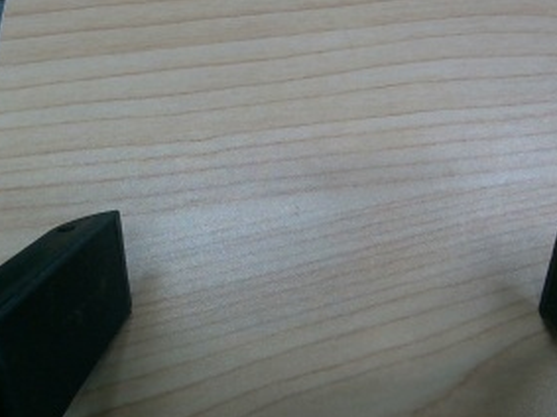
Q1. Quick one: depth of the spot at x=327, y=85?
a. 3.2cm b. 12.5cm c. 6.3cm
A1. b. 12.5cm

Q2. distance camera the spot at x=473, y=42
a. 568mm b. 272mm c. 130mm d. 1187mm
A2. c. 130mm

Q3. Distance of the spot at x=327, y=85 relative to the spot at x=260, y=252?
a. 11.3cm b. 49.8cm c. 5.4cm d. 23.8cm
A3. c. 5.4cm

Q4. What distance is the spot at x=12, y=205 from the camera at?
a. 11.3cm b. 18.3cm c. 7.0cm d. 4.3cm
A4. a. 11.3cm

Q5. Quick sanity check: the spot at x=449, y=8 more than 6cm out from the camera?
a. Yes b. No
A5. a. Yes

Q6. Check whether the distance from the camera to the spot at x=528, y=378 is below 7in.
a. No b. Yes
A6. b. Yes

